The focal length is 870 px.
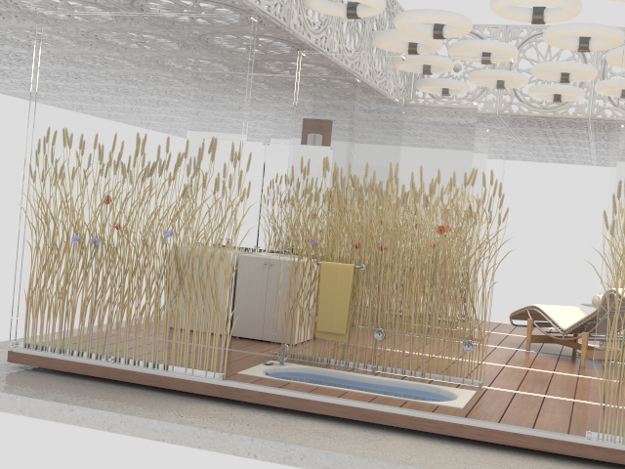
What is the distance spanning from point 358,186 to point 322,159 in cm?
39

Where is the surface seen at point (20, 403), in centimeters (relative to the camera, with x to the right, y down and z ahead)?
(-198, 114, 592)

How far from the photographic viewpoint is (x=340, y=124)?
7.22m

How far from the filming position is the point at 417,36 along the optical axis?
838 centimetres

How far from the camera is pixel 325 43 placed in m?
8.47

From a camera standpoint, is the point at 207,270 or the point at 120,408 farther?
the point at 207,270

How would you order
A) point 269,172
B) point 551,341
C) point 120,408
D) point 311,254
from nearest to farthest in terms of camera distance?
point 120,408, point 311,254, point 269,172, point 551,341

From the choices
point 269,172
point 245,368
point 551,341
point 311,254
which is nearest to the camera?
point 245,368

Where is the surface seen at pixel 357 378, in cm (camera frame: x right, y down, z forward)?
(36, 114, 687)

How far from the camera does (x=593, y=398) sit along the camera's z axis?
5.37 m

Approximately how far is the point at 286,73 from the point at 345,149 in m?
2.89

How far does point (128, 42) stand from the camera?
6.43m

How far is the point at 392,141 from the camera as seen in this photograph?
7074 millimetres

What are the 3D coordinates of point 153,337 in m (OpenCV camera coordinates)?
(-1.16, 0.75, 6.36)

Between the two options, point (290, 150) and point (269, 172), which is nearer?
point (290, 150)

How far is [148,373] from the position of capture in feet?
21.0

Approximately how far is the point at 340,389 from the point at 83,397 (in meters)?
1.80

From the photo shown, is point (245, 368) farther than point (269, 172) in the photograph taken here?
No

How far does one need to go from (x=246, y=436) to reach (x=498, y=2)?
12.6 ft

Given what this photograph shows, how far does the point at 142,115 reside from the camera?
6.39 m

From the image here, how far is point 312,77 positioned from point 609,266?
308 cm

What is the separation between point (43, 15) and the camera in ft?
21.9

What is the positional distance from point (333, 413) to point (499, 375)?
6.96ft
